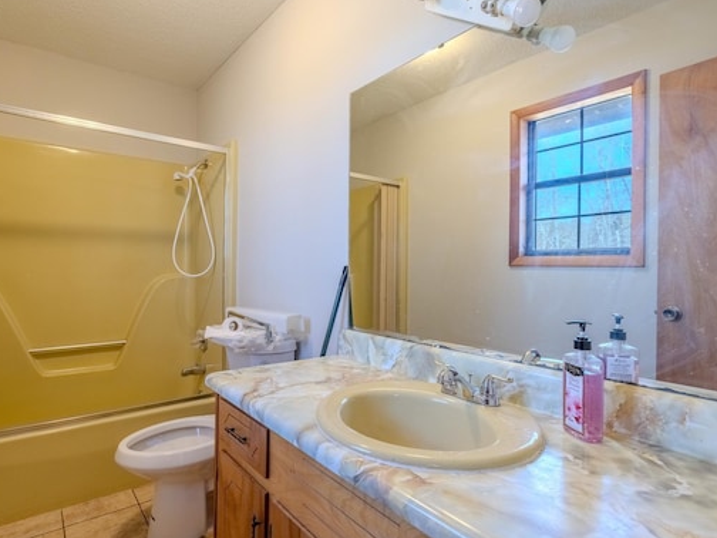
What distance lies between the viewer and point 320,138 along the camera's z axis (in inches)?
65.3

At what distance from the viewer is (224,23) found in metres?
2.04

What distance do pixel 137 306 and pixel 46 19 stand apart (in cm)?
170

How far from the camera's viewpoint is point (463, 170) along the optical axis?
4.00ft

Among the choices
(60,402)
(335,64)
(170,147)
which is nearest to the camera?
(335,64)

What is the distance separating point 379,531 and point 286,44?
6.67 feet

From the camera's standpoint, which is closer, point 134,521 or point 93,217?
point 134,521

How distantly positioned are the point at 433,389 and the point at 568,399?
1.08 ft

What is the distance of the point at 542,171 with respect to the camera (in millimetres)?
1043

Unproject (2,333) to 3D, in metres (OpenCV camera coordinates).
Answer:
(-2.02, 0.37, 1.93)

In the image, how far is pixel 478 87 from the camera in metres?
1.17

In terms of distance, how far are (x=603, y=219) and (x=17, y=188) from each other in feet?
9.25

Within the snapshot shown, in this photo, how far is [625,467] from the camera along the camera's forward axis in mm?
685

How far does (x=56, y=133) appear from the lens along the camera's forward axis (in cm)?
222

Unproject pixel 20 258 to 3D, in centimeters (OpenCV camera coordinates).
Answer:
(-200, -6, 204)

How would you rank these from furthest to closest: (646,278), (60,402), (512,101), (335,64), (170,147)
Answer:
(170,147), (60,402), (335,64), (512,101), (646,278)

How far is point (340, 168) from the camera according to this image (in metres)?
1.56

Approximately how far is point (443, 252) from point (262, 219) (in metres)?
1.15

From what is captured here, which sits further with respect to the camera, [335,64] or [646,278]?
[335,64]

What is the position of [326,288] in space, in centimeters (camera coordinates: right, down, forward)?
(-15, 8, 162)

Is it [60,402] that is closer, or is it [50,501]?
[50,501]

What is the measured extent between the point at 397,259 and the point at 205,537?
4.69 feet

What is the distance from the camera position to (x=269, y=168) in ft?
6.52
